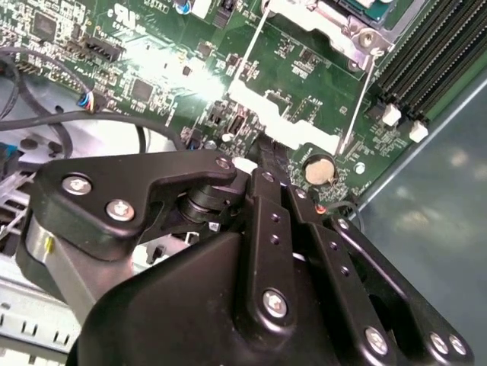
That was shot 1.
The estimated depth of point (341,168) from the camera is 204 mm.
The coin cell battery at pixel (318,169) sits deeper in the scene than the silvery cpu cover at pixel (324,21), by 46 mm.
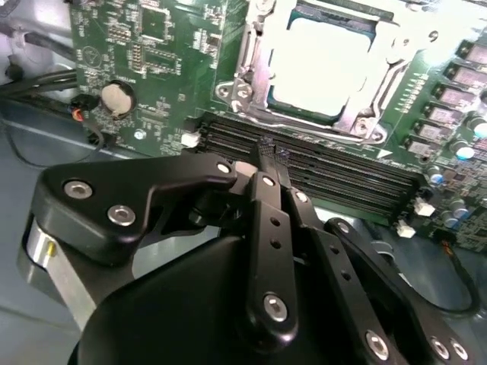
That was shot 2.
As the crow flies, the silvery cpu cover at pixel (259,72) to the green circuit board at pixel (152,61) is 65 mm.
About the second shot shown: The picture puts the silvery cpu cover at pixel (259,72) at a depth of 162 mm.
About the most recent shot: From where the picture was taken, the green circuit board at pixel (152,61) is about 177 mm away.
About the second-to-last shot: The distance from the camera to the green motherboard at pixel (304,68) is 169 mm.
